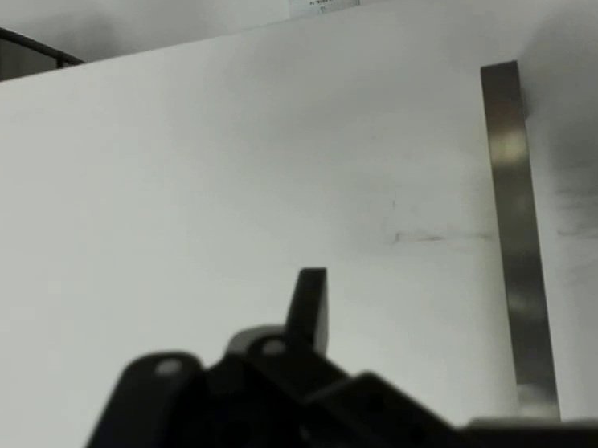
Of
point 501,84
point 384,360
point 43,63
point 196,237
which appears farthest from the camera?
point 43,63

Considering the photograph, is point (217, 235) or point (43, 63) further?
point (43, 63)

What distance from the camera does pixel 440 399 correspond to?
21.1 cm

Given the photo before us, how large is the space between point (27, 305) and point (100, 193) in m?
0.064

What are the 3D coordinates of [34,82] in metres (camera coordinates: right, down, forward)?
(-0.126, -0.069, 0.305)

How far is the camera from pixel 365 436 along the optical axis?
0.084 meters

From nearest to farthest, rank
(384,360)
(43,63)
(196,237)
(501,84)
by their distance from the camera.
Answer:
1. (501,84)
2. (384,360)
3. (196,237)
4. (43,63)

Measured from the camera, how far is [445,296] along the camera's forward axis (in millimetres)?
214

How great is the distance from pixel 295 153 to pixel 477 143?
7.5 cm

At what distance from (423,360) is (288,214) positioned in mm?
80

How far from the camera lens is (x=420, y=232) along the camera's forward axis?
0.221 meters

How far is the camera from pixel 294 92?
248 millimetres

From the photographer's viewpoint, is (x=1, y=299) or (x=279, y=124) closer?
(x=279, y=124)

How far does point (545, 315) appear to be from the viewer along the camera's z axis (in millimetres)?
178

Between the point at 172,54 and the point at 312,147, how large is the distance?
0.083 meters

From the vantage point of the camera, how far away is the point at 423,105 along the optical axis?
0.737 ft

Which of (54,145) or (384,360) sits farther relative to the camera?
(54,145)

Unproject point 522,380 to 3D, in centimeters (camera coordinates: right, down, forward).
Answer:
(6.9, 4.9, 17.6)

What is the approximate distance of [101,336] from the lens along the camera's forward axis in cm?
27.6

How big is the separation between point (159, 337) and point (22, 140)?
0.402 ft

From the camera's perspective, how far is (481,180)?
213 millimetres

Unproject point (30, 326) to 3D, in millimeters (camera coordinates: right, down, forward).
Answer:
(-123, 48, 292)
